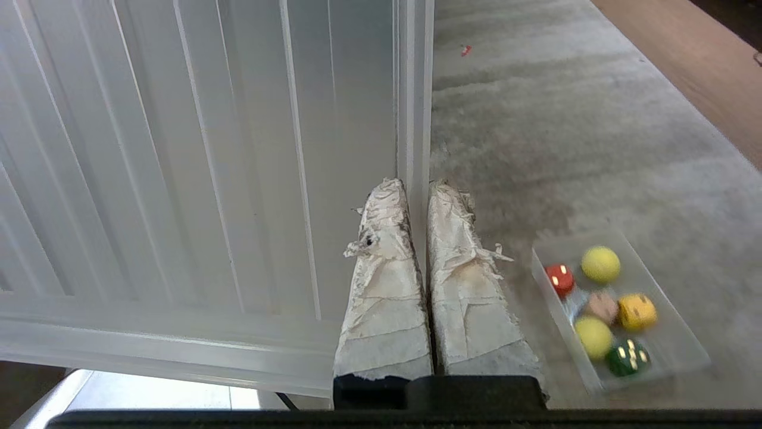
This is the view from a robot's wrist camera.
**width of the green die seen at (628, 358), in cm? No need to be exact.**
6cm

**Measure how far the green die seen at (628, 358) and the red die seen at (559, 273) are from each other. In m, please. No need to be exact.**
0.17m

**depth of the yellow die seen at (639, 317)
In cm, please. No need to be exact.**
66cm

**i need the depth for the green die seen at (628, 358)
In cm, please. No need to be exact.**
62cm

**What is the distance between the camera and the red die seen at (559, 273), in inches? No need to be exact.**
28in

